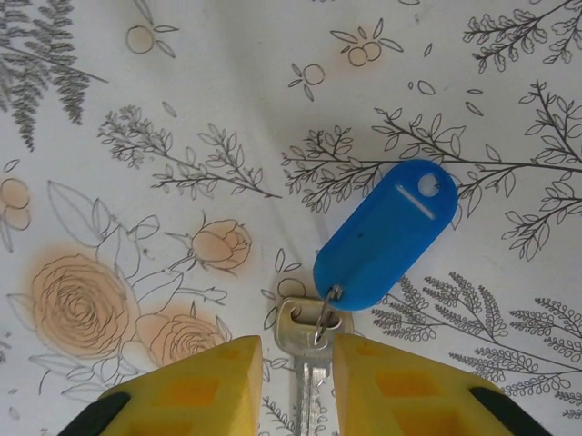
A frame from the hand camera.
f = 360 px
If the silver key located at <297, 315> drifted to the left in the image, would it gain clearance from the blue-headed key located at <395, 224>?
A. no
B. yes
B.
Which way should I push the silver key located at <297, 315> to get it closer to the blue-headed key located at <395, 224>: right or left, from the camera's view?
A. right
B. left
A.
